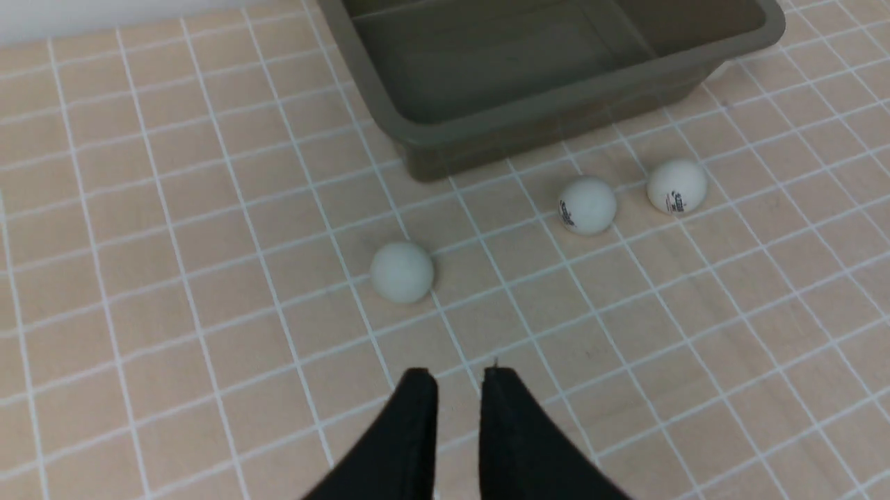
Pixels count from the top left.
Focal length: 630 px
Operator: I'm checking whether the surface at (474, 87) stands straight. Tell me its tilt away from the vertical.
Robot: 90 deg
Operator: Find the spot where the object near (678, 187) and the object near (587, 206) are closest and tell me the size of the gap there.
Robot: 4 centimetres
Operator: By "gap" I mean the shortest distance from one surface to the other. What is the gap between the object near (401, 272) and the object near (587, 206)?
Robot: 10 centimetres
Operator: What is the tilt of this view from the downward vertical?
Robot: 29 deg
